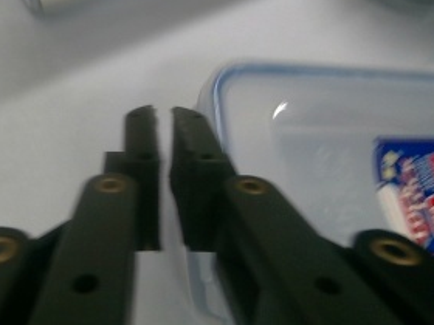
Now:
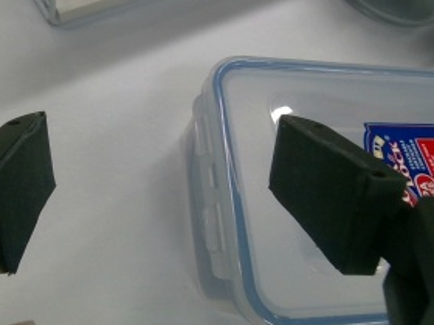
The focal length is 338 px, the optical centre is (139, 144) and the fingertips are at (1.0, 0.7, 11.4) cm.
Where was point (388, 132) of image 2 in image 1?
[402, 146]
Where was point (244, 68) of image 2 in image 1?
[246, 73]
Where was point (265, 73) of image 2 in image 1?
[269, 79]
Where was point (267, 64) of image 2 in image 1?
[271, 68]
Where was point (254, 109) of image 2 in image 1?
[255, 120]
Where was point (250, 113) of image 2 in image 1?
[250, 125]
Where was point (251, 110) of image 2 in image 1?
[252, 121]
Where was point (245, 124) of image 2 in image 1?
[245, 138]
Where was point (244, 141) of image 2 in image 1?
[241, 154]
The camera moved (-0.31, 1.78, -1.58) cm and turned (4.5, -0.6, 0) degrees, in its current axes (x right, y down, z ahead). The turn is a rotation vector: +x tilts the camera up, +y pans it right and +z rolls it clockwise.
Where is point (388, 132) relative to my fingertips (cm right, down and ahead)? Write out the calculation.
Match in image 1: (402, 146)
Lens distortion: small
Without the rotation = (402, 146) rotated by (-4.5, 0.6, 0) degrees = (409, 173)
Shift in y = 173 − 132 = 41 px
Pixels from centre = 173 − 144 = 29 px
Depth = (focal length × move down − pixels from centre × move ahead) ÷ shift = (338 × 1.78 − 29 × (-1.58)) ÷ 41 = (601.64 − (-45.82)) ÷ 41 = 647.46 ÷ 41 = 15.8 cm
Right of the camera ≈ 11.8 cm
Down from the camera ≈ -0.6 cm
From the fingertips = (right, down, depth) − fingertips = (11.8, -0.6, 15.8) − (1.0, 0.7, 11.4) = (10.8, -1.3, 4.4) cm
Would the fingertips close on that exact spot? no
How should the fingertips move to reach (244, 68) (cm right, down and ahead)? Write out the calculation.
Match in image 1: (246, 73)
Lens distortion: small
Without the rotation = (246, 73) rotated by (-4.5, 0.6, 0) degrees = (248, 100)
Shift in y = 100 − 68 = 32 px
Pixels from centre = 100 − 144 = -44 px
Depth = (focal length × move down − pixels from centre × move ahead) ÷ shift = (338 × 1.78 − (-44) × (-1.58)) ÷ 32 = (601.64 − 69.52) ÷ 32 = 532.12 ÷ 32 = 16.6 cm
Right of the camera = (x − centre x) × depth ÷ focal length = (244 − 139) × 16.6 ÷ 338 = 5.2 cm
Down from the camera = (y − centre y) × depth ÷ focal length = (68 − 144) × 16.6 ÷ 338 = -3.7 cm
From the fingertips = (right, down, depth) − fingertips = (5.2, -3.7, 16.6) − (1.0, 0.7, 11.4) = (4.2, -4.4, 5.2) cm
Would the fingertips close on that exact spot? no
